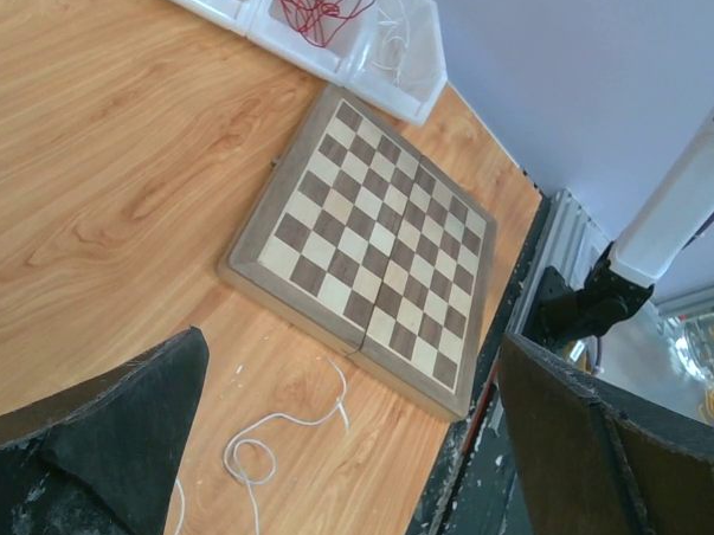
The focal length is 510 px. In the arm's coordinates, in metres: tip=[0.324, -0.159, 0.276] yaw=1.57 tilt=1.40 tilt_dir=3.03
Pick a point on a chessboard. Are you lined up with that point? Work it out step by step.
Chessboard: pixel (364, 247)
Spot straight below the gripper: (137, 455)
Offset right in the image ≈ 0.176 m
Offset up in the image ≈ 0.213 m
Image right, in the arm's axes = (cos(yaw), sin(yaw)) = (cos(1.57), sin(1.57)) = (0.001, 1.000)
Image up, in the arm's axes = (-sin(yaw), cos(yaw)) = (-1.000, 0.001)
Move = offset right × image right + offset up × image up = 0.176 × (0.001, 1.000) + 0.213 × (-1.000, 0.001) = (-0.213, 0.176) m
New position = tip + move = (0.324, -0.159) + (-0.213, 0.176) = (0.111, 0.017) m
Length of the move = √((-0.213)² + 0.176²) = 0.276 m
Lined up (within 0.02 m)? 0.276 ≥ 0.02, so no
